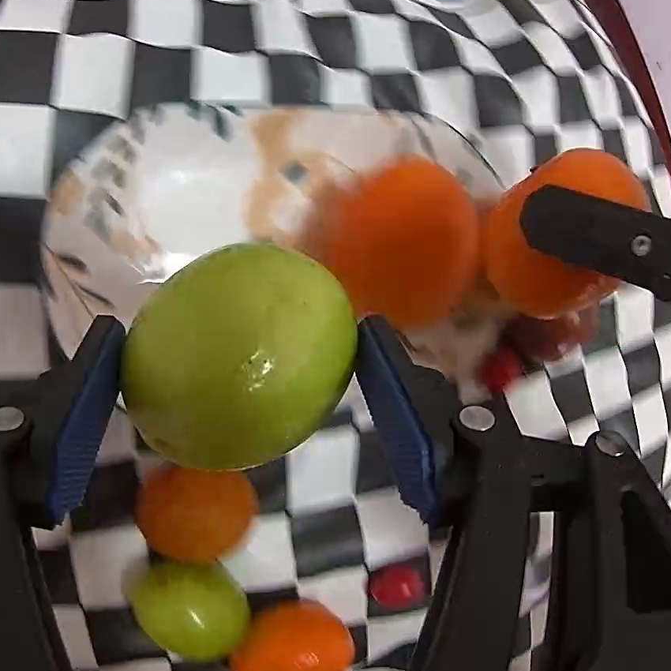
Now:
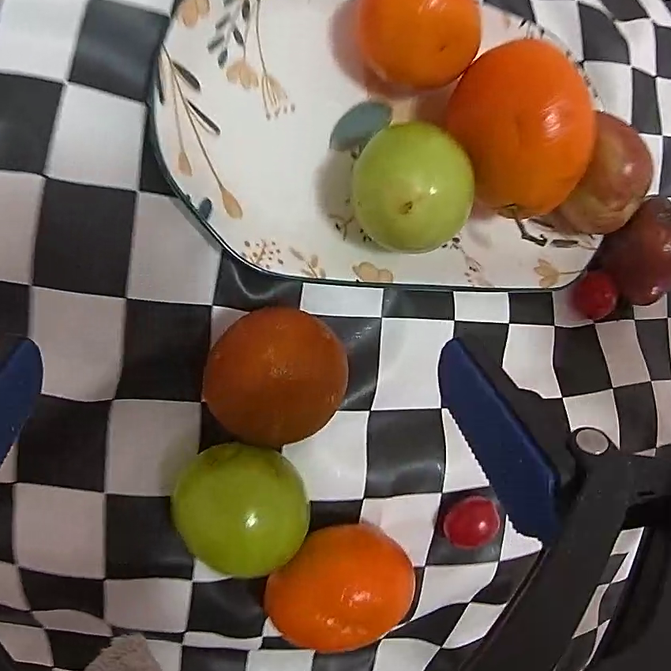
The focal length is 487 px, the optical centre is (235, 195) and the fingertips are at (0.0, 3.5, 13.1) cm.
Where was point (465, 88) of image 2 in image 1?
[347, 215]
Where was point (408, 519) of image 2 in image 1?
[341, 591]
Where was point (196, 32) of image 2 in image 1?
[73, 216]
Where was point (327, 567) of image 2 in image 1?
[274, 640]
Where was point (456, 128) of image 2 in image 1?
[339, 262]
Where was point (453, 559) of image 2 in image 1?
[389, 615]
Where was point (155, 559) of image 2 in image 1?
[133, 649]
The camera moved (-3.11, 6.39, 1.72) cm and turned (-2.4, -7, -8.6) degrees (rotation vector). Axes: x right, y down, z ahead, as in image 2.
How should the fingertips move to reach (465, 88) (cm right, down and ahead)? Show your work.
In image 1: (347, 215)
Lens distortion: too large to triangulate
Depth by eye ≈ 19.8 cm
Right of the camera ≈ 10.3 cm
Down from the camera ≈ -4.8 cm
Offset = (right, down, depth) - fingertips = (10.3, -4.8, 19.8) - (0.0, 3.5, 13.1) = (10.3, -8.3, 6.7) cm
Would closing now pinch that exact spot? no
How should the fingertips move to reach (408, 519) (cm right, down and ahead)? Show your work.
In image 1: (341, 591)
Lens distortion: too large to triangulate
Depth by eye ≈ 17.7 cm
Right of the camera ≈ 7.9 cm
Down from the camera ≈ 14.9 cm
Offset = (right, down, depth) - fingertips = (7.9, 14.9, 17.7) - (0.0, 3.5, 13.1) = (7.9, 11.4, 4.6) cm
Would closing now pinch that exact spot? no
